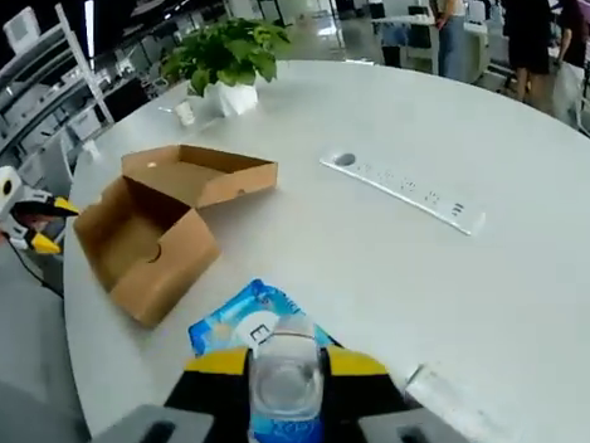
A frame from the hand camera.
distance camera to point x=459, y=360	20 centimetres.
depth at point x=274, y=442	16 centimetres.
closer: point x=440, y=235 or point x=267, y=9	Point x=440, y=235.
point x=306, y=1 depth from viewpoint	423 centimetres.
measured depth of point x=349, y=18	428 centimetres.
